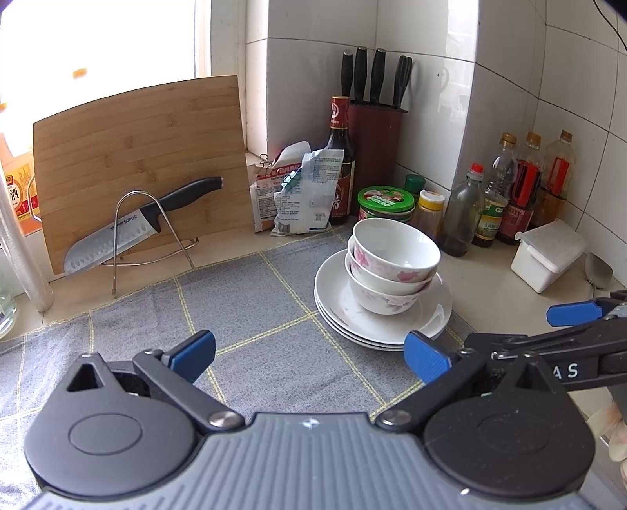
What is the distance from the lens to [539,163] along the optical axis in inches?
17.41

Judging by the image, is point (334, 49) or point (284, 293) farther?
point (334, 49)

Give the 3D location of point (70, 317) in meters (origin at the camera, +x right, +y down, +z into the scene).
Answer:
(-0.379, 0.087, 0.341)

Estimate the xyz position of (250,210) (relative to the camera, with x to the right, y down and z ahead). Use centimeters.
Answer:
(-9.6, -8.4, 45.8)

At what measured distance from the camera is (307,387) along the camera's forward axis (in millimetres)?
300

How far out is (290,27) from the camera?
1.332 ft

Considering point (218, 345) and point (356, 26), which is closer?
point (218, 345)

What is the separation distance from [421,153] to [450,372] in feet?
1.783

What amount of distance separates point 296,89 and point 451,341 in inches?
19.96

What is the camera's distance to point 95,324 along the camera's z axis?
33.6 centimetres

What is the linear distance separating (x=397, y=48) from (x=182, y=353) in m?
0.642

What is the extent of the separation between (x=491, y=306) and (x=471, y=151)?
0.922 ft

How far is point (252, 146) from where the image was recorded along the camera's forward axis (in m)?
0.596

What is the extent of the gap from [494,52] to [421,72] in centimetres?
15.9

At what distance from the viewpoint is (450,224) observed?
0.487 m

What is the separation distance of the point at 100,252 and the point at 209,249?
7.64 inches

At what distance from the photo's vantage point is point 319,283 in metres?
0.374

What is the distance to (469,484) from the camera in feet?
0.108

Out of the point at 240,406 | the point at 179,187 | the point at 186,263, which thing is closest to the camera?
the point at 240,406

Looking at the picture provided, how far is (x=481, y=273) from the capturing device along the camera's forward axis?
471mm

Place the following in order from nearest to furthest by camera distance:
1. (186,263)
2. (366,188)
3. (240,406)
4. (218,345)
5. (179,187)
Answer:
(240,406)
(218,345)
(179,187)
(186,263)
(366,188)

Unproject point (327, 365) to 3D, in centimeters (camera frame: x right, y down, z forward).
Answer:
(2.0, 11.9, 32.5)
